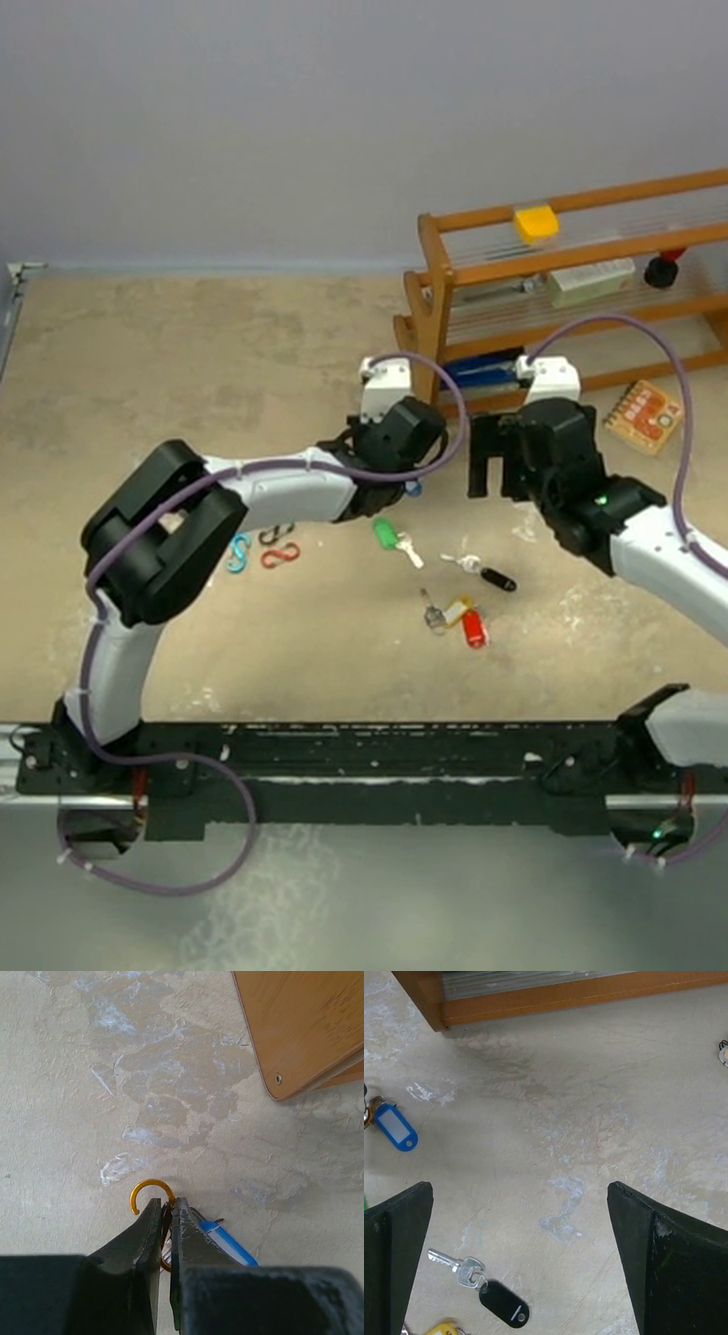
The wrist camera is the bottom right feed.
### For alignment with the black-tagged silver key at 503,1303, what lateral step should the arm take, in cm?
left by 1.4 centimetres

